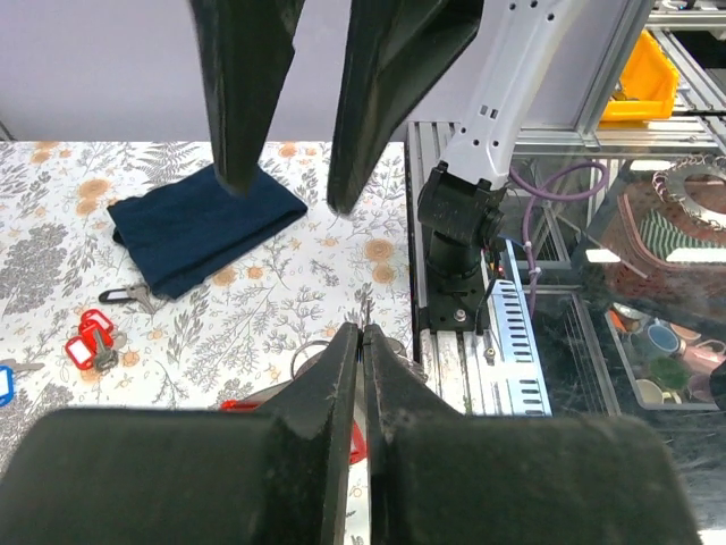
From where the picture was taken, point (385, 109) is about 11.8 cm away.
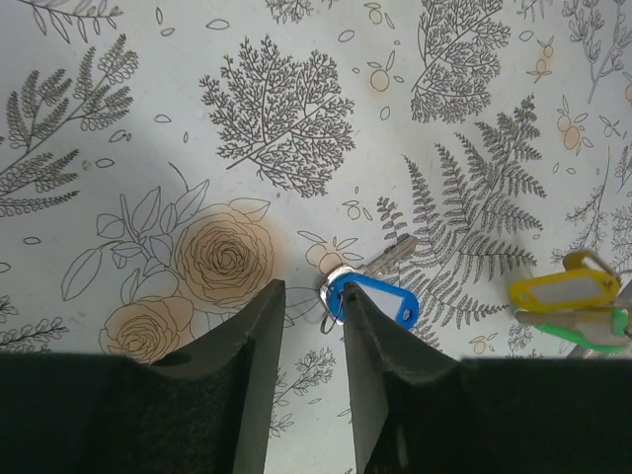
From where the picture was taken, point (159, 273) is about 14.1 cm away.
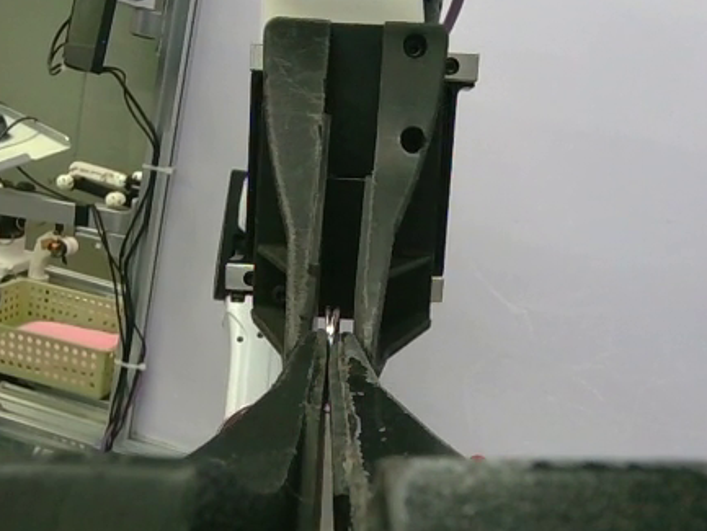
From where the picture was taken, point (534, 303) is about 76.2 cm away.
